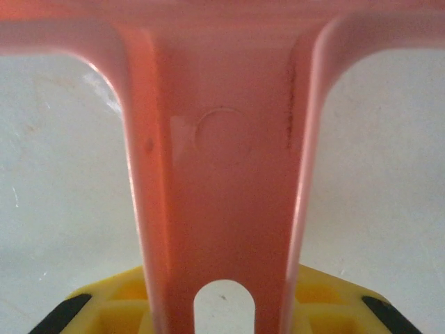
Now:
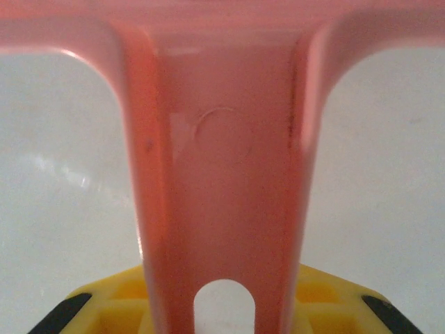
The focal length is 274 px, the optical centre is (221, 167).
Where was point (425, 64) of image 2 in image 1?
out of view
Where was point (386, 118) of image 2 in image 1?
out of view
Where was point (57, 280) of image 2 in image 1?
[373, 264]
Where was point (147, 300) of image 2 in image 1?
on the gripper
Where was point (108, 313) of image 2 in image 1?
on the gripper
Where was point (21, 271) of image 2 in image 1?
[342, 239]
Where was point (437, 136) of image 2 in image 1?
out of view
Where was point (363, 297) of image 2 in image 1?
on the gripper
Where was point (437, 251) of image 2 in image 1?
out of view
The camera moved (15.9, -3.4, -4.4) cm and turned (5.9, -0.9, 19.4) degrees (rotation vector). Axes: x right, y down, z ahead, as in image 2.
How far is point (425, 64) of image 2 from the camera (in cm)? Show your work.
Match in image 1: out of view, so can't triangulate
Estimated depth ≈ 11.3 cm
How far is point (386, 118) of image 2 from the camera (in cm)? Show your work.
Match in image 1: out of view, so can't triangulate
Estimated depth ≈ 12.0 cm
